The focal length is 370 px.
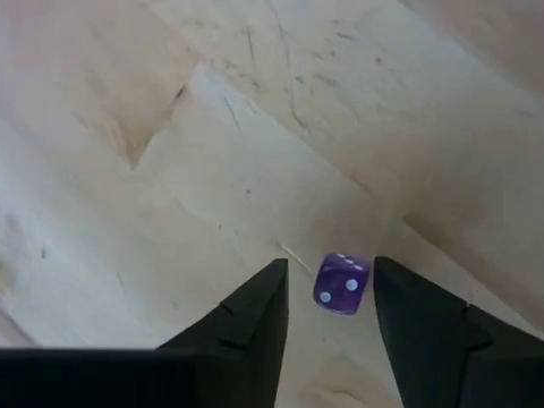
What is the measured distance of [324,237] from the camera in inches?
4.08

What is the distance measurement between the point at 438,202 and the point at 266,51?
0.062 metres

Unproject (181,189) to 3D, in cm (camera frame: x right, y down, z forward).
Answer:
(-2.8, -0.4, 11.7)

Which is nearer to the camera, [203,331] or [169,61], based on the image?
[203,331]

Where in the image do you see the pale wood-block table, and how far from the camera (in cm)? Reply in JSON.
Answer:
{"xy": [445, 135], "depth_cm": 9.0}

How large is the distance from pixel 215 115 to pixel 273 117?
1.8cm

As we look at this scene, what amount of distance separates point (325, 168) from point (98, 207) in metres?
0.080

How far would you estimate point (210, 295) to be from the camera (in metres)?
0.118

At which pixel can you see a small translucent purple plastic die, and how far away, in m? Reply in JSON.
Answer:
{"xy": [339, 282], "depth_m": 0.096}

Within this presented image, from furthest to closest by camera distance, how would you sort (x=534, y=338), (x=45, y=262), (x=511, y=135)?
1. (x=45, y=262)
2. (x=511, y=135)
3. (x=534, y=338)

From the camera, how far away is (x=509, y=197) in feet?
0.285

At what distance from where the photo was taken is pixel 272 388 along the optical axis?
79 millimetres

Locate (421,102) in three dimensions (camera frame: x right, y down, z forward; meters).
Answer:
(0.038, -0.026, 0.091)

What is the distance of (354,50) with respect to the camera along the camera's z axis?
95mm

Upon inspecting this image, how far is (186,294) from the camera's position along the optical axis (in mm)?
121

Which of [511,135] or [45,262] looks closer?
[511,135]

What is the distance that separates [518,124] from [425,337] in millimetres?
56

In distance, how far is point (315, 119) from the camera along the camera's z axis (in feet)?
0.331

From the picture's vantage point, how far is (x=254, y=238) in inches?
4.36
